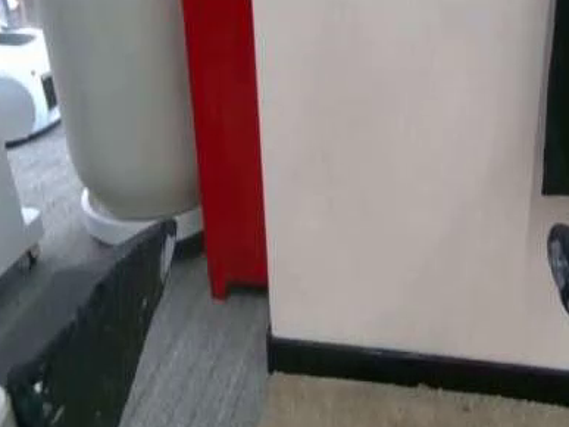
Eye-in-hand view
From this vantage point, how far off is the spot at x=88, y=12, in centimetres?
Close to 89.3 centimetres.
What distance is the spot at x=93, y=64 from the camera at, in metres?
It's roughly 0.925 metres from the lens.
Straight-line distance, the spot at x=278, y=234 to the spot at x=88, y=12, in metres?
About 0.470 metres.
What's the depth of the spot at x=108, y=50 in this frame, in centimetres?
That's 91.1 centimetres.
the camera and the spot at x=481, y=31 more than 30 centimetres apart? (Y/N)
Y
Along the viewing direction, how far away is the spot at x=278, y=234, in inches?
Maybe 30.1 inches.
